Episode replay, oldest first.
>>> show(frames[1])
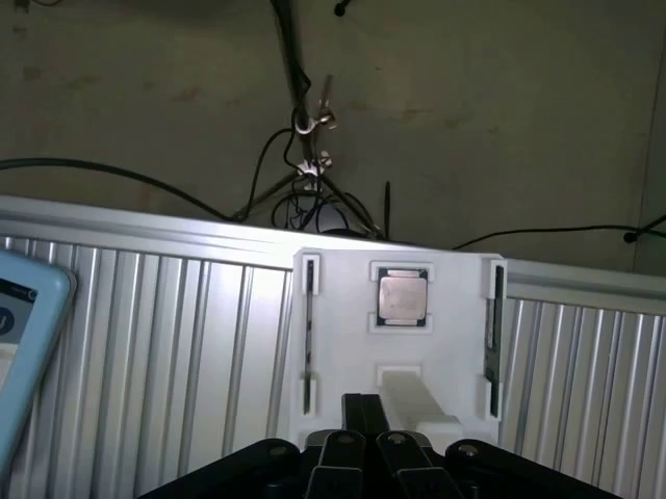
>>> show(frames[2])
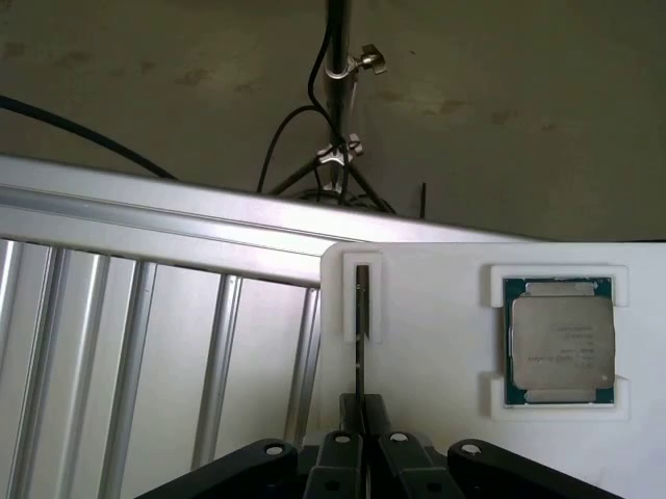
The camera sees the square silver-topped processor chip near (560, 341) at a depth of 6.5 inches.
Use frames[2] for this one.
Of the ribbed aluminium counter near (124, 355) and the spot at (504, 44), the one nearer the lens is the ribbed aluminium counter near (124, 355).
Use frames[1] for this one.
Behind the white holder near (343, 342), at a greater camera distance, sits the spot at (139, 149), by 33.1 inches.
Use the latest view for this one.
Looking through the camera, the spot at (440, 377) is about 7.0 inches away.
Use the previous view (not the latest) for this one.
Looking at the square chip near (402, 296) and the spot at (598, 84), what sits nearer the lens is the square chip near (402, 296).
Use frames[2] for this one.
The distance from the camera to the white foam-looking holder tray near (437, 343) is 7.0 inches.
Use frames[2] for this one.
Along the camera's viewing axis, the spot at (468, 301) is 7.1 inches out.
